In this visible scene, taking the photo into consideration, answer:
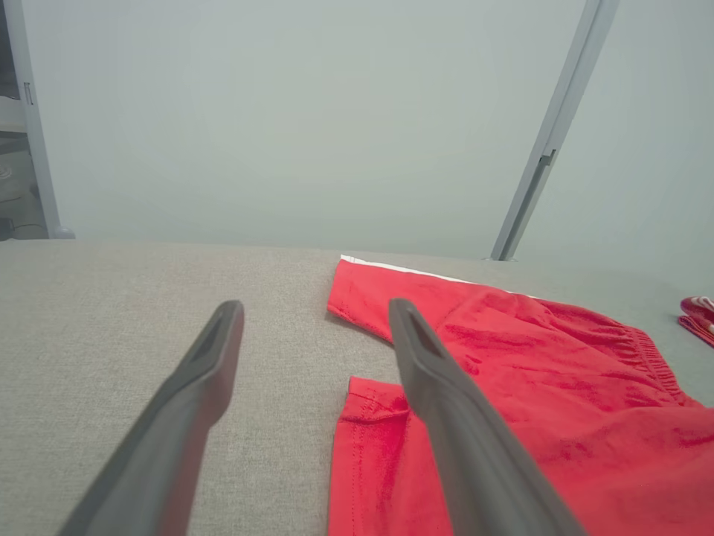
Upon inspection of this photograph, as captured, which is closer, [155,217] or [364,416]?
[364,416]

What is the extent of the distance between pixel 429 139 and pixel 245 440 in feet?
2.07

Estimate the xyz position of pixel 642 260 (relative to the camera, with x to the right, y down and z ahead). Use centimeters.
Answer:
(70.5, -2.0, 97.1)

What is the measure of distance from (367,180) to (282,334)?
47.4 cm

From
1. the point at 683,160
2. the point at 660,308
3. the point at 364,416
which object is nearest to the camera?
the point at 364,416

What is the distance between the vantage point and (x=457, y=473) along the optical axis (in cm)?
6.7

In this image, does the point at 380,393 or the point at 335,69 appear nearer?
the point at 380,393

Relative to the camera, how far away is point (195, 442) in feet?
0.22

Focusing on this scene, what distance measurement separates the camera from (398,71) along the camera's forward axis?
2.056 feet

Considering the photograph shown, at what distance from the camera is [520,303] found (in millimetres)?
385

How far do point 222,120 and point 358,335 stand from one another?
1.518 ft

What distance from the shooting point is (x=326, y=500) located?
200 mm

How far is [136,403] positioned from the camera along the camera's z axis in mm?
224

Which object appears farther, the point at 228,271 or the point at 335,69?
the point at 335,69

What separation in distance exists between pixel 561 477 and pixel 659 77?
2.832 feet

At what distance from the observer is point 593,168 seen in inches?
32.44

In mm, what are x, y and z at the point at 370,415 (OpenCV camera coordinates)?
(8, 92, 233)

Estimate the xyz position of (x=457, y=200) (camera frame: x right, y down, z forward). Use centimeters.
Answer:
(20.5, -14.0, 79.0)

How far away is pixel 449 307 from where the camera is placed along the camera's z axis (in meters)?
0.37

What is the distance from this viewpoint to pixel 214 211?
66.5 centimetres

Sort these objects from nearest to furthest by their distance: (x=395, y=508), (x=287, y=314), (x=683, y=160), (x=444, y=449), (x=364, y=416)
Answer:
(x=444, y=449) → (x=395, y=508) → (x=364, y=416) → (x=287, y=314) → (x=683, y=160)

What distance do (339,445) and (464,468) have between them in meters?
0.17

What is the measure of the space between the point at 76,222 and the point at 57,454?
57.2cm
